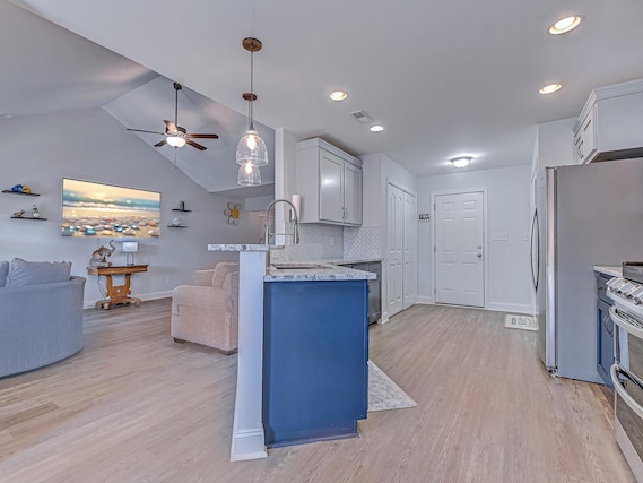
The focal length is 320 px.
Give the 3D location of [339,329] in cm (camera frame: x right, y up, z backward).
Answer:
(10, -49, -177)

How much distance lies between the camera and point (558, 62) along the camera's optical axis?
95.5 inches

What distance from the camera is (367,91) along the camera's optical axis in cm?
285

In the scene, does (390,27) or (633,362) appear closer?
(633,362)

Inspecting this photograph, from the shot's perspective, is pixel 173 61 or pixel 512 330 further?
pixel 512 330

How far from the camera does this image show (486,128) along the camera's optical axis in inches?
147

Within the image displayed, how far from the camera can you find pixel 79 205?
205 inches

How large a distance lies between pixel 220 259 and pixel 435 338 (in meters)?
5.67

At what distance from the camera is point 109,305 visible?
5.22 metres

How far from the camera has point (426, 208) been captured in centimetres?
613

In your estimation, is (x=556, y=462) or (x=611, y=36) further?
(x=611, y=36)

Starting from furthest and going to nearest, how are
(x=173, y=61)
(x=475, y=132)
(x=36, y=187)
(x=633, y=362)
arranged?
(x=36, y=187) → (x=475, y=132) → (x=173, y=61) → (x=633, y=362)

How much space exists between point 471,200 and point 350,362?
483 cm

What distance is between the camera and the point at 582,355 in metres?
2.58

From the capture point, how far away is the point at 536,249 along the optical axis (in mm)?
3186

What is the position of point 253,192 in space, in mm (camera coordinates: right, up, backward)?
(-1663, 1184, -7695)

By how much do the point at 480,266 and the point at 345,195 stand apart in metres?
2.89

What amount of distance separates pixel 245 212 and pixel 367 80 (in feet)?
20.4

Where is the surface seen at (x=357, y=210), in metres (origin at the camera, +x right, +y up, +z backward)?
(0.52, 0.45, -4.67)

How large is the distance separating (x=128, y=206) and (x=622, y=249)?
6.77 meters

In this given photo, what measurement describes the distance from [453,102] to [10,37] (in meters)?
3.92

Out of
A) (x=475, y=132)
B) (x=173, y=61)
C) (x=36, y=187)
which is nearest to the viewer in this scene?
(x=173, y=61)

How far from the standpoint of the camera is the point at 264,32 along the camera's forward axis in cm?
204
